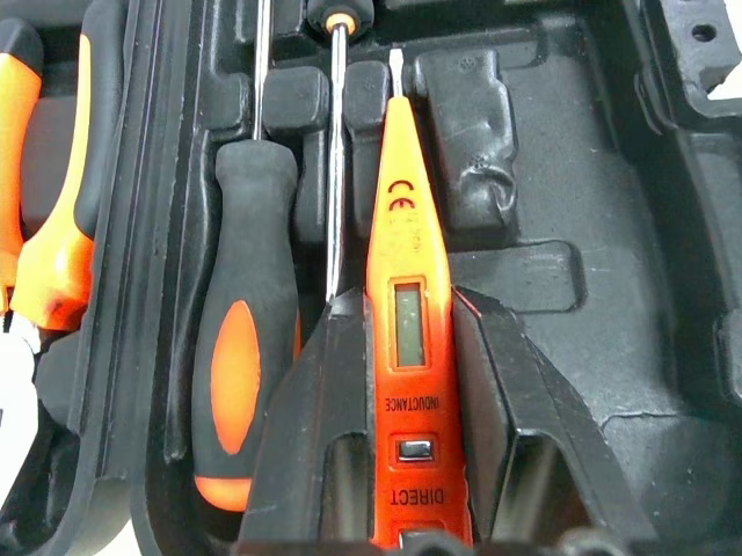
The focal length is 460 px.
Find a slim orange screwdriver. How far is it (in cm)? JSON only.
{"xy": [421, 495], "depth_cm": 8.0}
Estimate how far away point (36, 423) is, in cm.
11.1
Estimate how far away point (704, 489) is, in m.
0.10
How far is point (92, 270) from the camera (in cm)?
11.1
